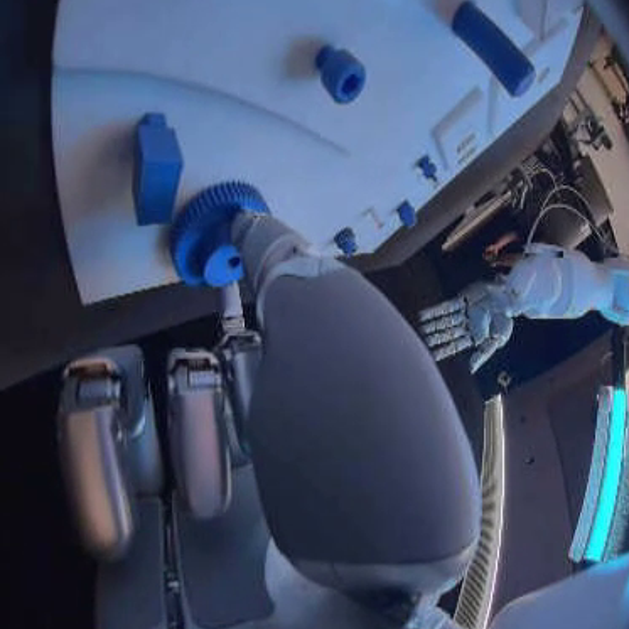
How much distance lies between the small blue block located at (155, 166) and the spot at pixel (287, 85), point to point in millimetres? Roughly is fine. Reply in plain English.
Straight-line distance, the small blue block located at (155, 166) to the spot at pixel (287, 85): 53 mm.

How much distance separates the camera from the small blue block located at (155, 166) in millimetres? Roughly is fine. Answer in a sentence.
The depth of the small blue block located at (155, 166) is 51 mm.

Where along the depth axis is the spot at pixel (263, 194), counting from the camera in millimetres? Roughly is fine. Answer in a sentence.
The spot at pixel (263, 194) has a depth from the camera of 125 mm.

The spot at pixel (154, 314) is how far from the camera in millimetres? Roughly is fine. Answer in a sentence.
From the look of it, the spot at pixel (154, 314) is 167 mm from the camera.

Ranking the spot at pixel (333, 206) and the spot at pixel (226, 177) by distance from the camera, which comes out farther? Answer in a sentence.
Between the spot at pixel (226, 177) and the spot at pixel (333, 206), the one that lies farther from the camera is the spot at pixel (333, 206).

